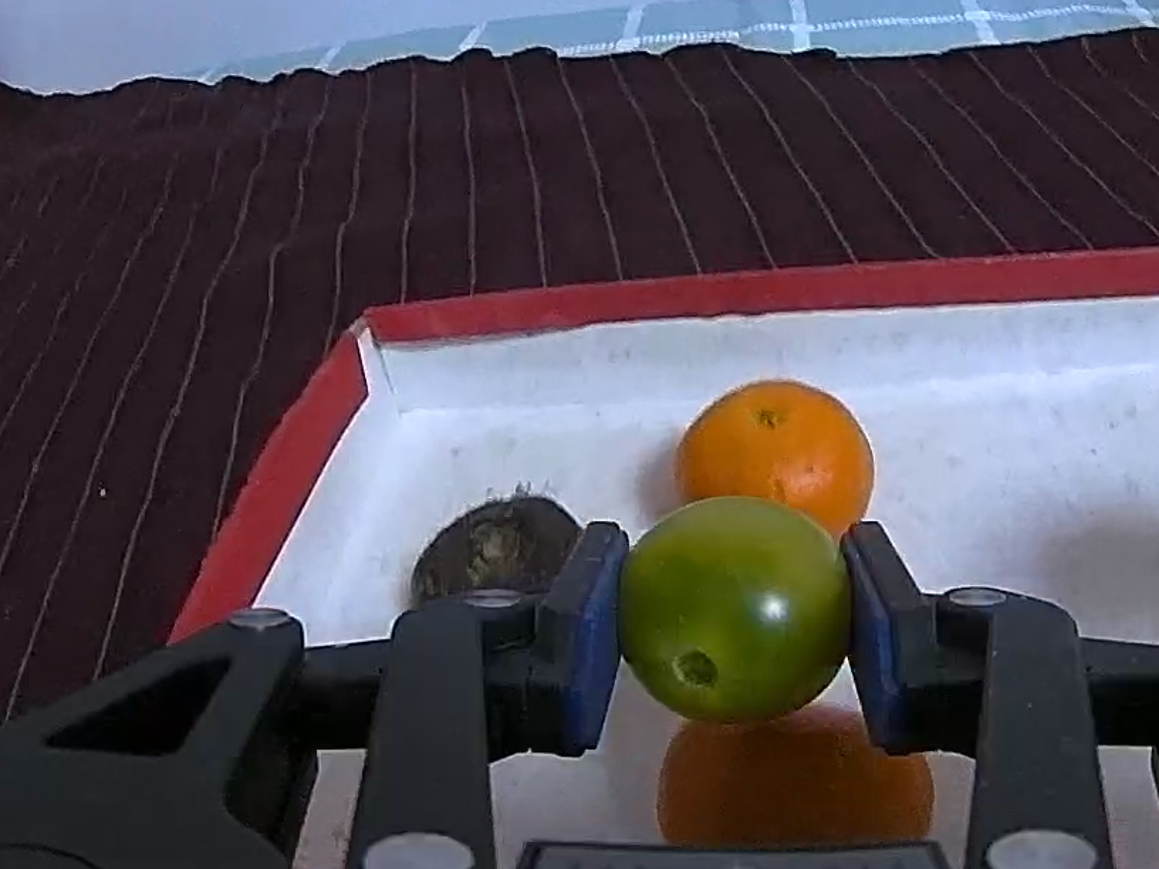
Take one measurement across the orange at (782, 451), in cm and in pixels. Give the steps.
Physical size ≈ 4.1 cm
Edge pixels: (686, 429), (873, 473)
Size in the image = √((873 − 686)² + (473 − 429)²) = 192 px
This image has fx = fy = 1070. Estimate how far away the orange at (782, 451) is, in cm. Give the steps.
Distance = focal length × physical size / size in the image = 1070 × 4.1 / 192 = 22.8 cm
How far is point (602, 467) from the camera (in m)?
0.26
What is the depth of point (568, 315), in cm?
26.7
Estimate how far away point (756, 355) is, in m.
0.27
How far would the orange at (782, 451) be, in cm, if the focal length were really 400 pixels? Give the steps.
Distance = focal length × physical size / size in the image = 400 × 4.1 / 192 = 8.5 cm
